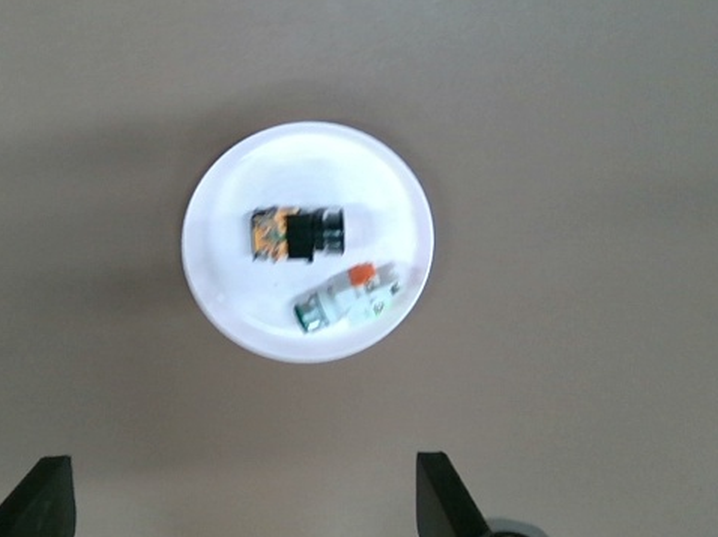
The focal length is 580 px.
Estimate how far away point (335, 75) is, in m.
0.410
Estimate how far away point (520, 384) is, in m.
0.487
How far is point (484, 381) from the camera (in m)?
0.486
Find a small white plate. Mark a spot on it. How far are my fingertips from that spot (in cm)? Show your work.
Where the fingertips would meet: at (244, 464), depth ≈ 16.4 cm
Small white plate: at (311, 164), depth ≈ 42.4 cm
Forward = object depth − fingertip depth = 42.4 − 16.4 = 26.0 cm
Right of the fingertips ≈ 3.2 cm
Down from the fingertips ≈ -12.4 cm
Straight-line distance = √(forward² + right² + down²) = √(26.0² + 3.2² + (-12.4)²) = 29.0 cm
